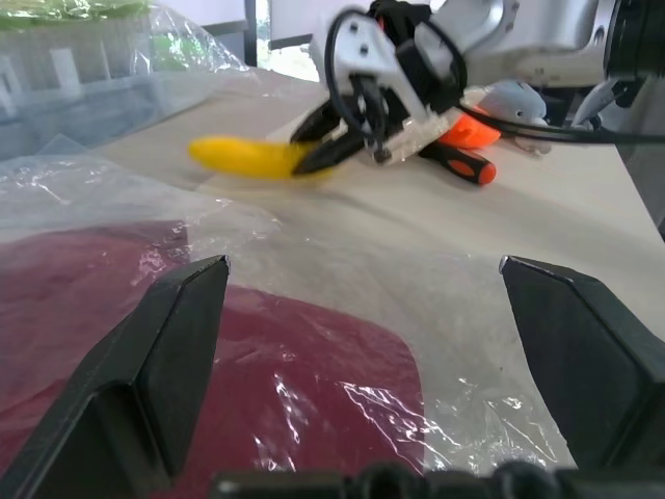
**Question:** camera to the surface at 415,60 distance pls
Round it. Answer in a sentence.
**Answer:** The surface at 415,60 sits 27 cm from the camera.

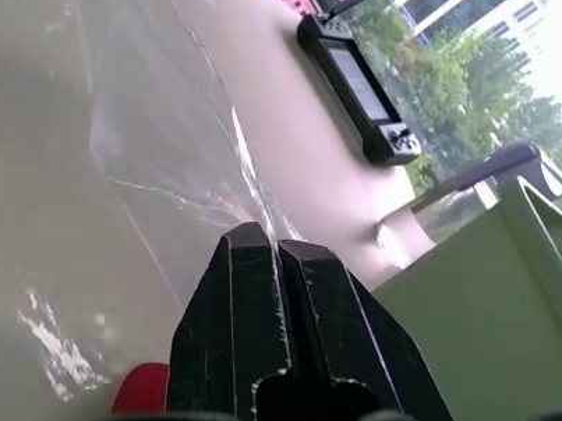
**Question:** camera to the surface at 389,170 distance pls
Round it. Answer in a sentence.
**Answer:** The surface at 389,170 sits 63 cm from the camera.

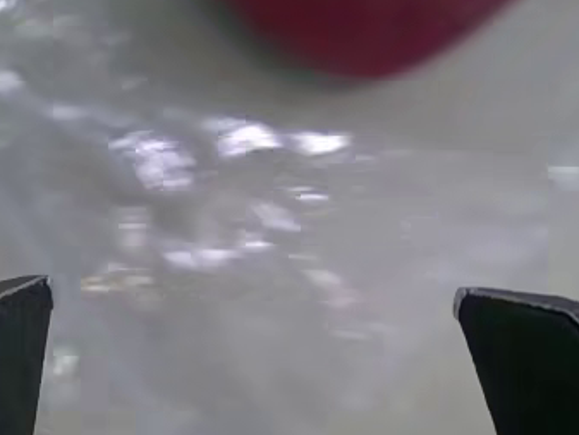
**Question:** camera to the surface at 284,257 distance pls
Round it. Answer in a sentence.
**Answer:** The surface at 284,257 sits 16 cm from the camera.

